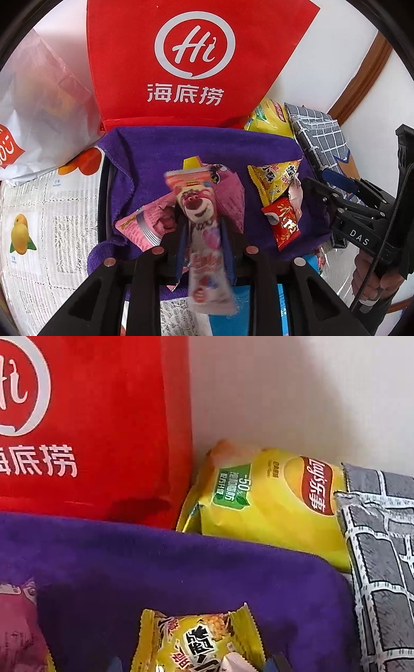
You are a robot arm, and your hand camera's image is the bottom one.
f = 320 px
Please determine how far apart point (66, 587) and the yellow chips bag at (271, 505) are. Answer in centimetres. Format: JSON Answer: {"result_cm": 17.0}
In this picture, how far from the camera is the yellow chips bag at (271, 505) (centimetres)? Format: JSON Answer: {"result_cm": 24.8}
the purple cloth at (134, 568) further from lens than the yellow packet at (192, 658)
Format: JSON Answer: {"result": true}
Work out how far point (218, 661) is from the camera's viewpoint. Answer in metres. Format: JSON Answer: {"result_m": 0.150}
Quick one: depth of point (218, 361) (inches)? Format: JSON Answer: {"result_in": 10.7}
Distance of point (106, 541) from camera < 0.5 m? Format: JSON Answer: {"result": true}
